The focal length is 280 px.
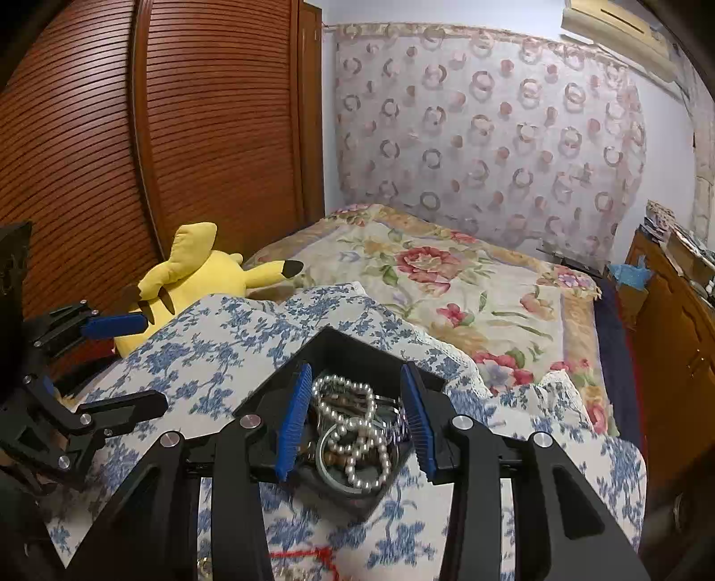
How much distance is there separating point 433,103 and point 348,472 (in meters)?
2.018

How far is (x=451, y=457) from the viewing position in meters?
0.067

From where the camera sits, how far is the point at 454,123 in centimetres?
147.6

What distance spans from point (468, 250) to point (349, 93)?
1.554m

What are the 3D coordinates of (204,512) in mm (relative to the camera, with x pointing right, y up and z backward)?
(-132, -184, -159)

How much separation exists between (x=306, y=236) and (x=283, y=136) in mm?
466

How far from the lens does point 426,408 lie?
0.088 meters

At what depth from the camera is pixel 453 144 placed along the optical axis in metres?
1.564

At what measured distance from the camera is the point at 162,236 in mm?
694

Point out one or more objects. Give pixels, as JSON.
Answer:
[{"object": "pearl necklace", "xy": [353, 429]}]

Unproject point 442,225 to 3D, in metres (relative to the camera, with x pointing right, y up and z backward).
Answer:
(0.643, 0.573, -1.942)

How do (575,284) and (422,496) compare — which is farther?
(575,284)

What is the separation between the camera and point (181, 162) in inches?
25.96

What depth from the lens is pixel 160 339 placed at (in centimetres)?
32.6

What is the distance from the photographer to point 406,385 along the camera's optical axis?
10.8 centimetres

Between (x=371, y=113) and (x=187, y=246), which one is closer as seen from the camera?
(x=187, y=246)

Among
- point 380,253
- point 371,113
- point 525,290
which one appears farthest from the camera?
point 371,113

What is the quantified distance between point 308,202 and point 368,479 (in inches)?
52.17
